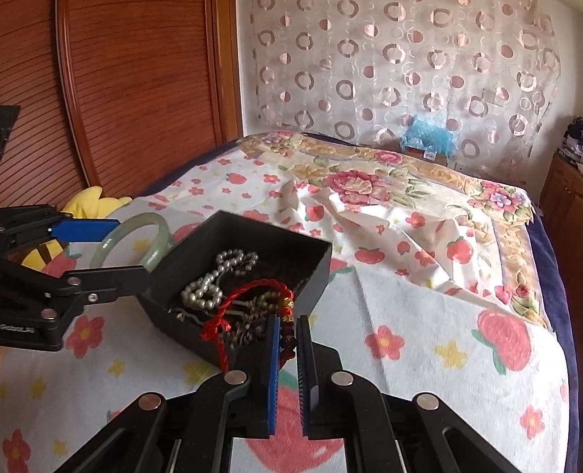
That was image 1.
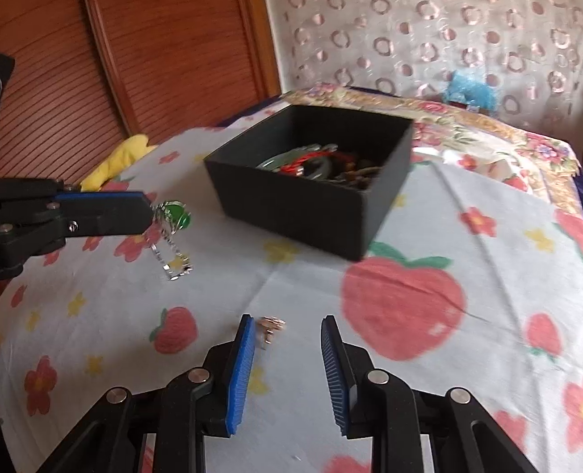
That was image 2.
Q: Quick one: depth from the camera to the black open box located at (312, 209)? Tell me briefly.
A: It's roughly 6.5 in from the lens.
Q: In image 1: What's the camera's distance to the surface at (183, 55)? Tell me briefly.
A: Roughly 35.5 in from the viewpoint.
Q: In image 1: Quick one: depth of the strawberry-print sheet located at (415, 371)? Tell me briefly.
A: The strawberry-print sheet located at (415, 371) sits about 7.6 in away.
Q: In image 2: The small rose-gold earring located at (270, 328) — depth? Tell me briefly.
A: It's roughly 5.9 in from the lens.
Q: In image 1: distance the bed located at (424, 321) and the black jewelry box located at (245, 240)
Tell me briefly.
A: Roughly 7.8 in.
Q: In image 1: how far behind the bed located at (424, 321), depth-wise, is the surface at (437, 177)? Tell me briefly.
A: 33.0 in behind.
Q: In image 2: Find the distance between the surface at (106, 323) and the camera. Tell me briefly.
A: 6.5 in.
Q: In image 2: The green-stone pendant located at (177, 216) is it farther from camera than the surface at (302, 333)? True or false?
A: false
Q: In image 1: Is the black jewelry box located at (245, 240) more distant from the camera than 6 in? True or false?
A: true
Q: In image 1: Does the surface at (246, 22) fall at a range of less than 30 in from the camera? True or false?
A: false
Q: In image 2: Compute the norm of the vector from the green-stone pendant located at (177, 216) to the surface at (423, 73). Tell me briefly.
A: Around 79.8 in, point to point.
